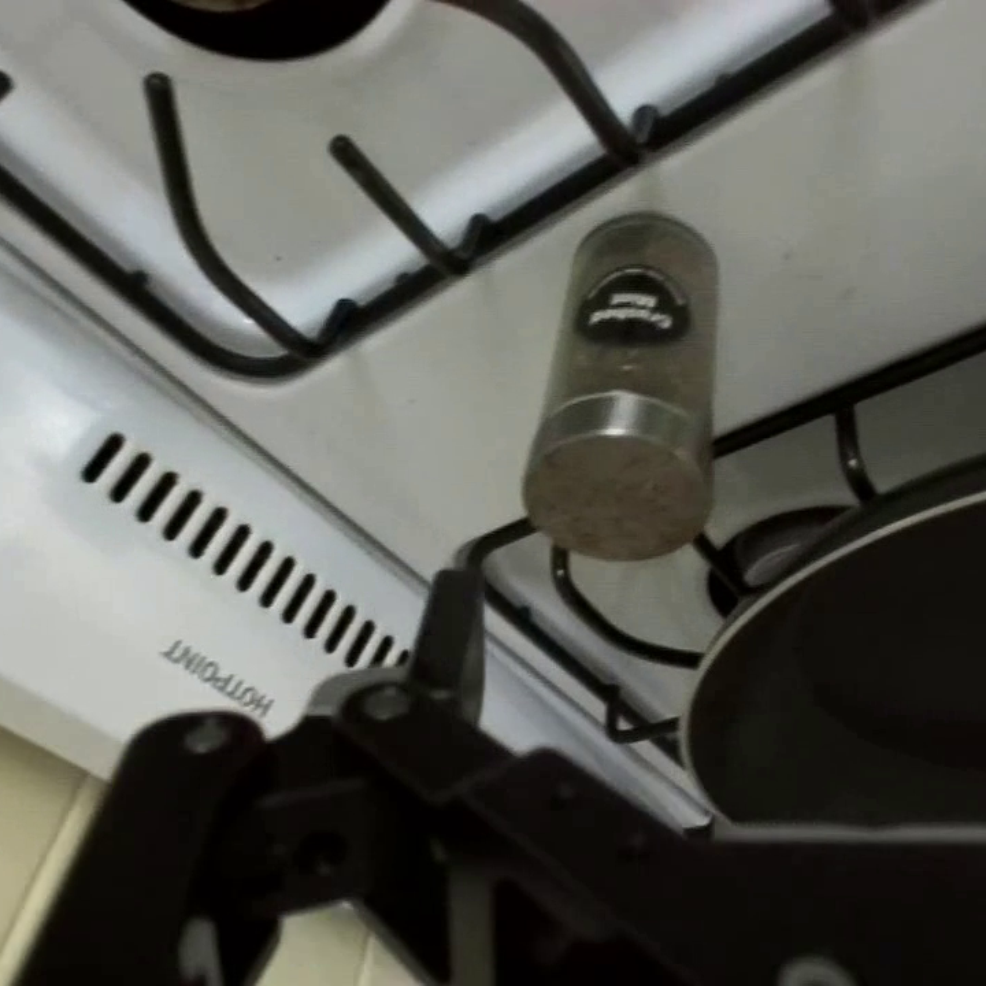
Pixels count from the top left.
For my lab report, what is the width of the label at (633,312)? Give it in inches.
1.1

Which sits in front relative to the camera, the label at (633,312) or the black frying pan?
label

